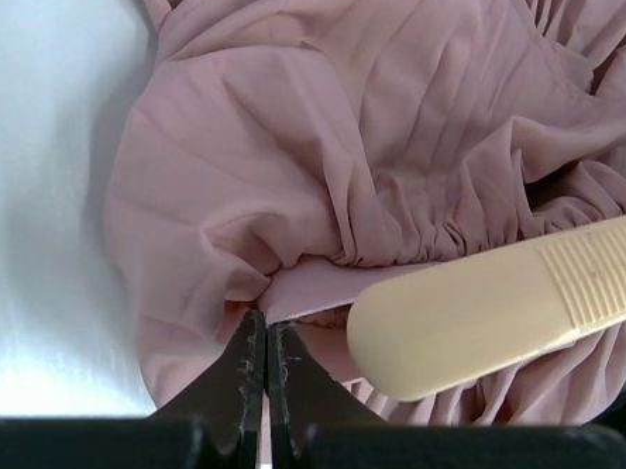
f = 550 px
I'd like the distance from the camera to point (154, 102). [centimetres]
20.4 centimetres.
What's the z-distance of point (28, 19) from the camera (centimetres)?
18.6 centimetres.
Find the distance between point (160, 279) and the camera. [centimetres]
20.0 centimetres.
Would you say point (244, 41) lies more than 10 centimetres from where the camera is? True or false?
True.
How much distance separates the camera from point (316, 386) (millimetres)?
91 millimetres.
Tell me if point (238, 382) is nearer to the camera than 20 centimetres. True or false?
True.
